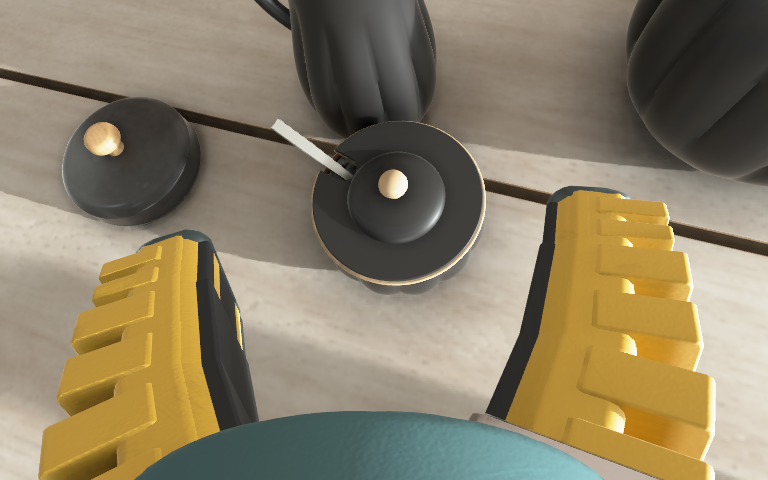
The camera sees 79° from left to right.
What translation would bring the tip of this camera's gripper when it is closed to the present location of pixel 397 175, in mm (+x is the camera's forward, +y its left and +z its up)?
(103, -7, 39)

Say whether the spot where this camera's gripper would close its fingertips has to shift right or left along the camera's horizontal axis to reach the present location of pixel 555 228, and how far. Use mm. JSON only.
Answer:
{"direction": "right", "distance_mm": 38}

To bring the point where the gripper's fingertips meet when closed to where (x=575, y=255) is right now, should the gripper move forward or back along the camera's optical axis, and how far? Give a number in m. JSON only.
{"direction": "back", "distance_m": 0.031}

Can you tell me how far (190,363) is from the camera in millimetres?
80

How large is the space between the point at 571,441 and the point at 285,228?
0.261 metres

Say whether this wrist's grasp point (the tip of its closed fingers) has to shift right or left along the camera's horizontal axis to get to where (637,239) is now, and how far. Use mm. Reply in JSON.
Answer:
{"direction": "right", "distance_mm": 50}

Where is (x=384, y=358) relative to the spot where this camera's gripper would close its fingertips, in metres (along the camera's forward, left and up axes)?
(0.153, -0.001, -0.060)

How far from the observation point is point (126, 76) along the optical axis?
35.2 cm

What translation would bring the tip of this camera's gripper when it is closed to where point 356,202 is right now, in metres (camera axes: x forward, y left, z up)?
(0.120, 0.013, 0.028)

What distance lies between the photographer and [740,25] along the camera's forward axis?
0.188 meters

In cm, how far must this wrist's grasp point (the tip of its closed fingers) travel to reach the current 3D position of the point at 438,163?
13.8

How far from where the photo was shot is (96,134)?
286 millimetres

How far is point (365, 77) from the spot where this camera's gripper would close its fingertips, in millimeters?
151

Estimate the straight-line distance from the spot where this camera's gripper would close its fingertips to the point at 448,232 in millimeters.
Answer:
120

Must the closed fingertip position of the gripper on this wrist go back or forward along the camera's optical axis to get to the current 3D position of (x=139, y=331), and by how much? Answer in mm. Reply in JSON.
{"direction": "back", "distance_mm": 32}

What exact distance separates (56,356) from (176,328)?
27.3 centimetres

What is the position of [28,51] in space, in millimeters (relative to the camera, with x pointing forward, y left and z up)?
(370, 282, 150)

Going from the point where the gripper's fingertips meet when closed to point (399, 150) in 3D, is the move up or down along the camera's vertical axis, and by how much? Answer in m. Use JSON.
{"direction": "up", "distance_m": 0.057}

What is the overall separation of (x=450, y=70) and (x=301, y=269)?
170 mm

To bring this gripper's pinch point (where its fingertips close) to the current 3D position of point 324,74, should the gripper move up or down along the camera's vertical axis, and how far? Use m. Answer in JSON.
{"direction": "up", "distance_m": 0.095}
